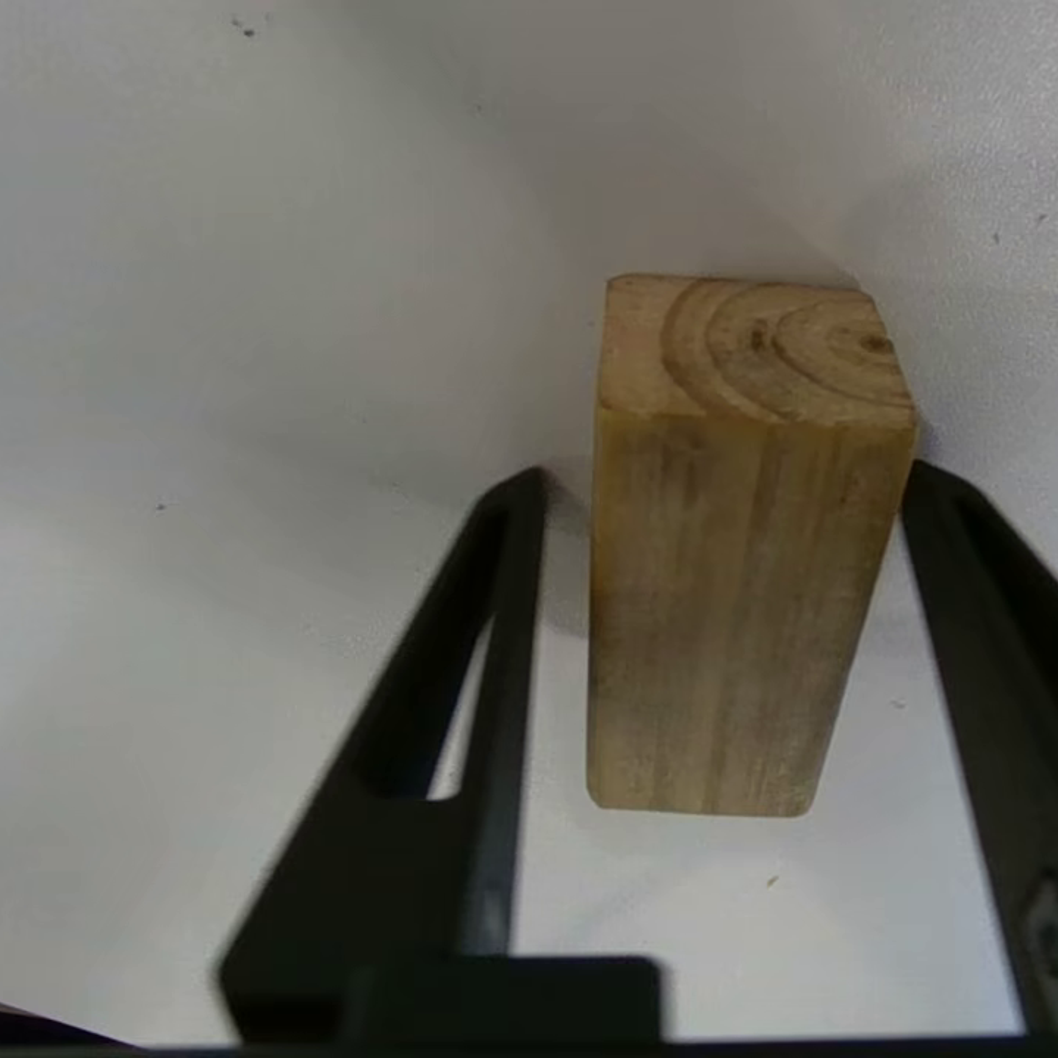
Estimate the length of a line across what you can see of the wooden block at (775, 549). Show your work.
True span ≈ 3.1 cm
Edge pixels: (593, 539), (881, 556)
Apparent span = √((881 − 593)² + (556 − 539)²) = 289 px
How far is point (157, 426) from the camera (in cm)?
11.8
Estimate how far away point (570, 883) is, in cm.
18.7
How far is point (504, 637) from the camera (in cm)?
10.4
